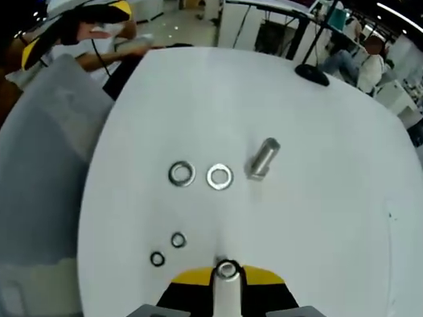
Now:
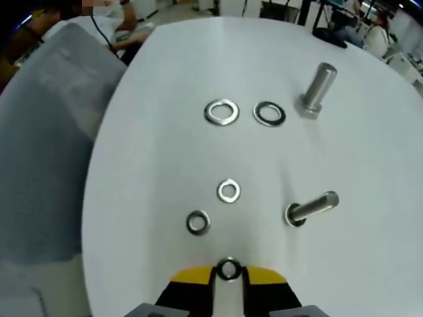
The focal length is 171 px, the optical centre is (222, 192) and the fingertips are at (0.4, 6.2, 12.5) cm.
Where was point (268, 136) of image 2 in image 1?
[215, 198]
